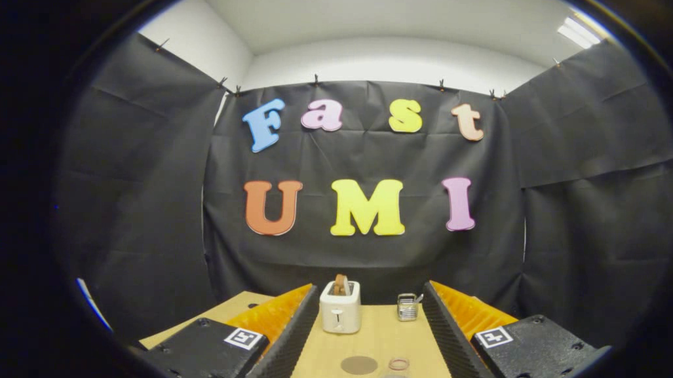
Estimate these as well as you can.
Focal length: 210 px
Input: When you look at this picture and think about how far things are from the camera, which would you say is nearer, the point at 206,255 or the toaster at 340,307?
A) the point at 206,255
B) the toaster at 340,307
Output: B
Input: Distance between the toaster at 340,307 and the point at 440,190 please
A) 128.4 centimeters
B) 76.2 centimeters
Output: B
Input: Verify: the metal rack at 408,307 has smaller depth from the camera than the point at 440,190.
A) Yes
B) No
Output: A
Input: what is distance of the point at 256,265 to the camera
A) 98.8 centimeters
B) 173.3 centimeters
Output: A
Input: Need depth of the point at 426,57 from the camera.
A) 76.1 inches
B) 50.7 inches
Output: B
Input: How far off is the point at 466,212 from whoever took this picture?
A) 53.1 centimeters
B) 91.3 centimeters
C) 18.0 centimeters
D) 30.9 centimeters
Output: B
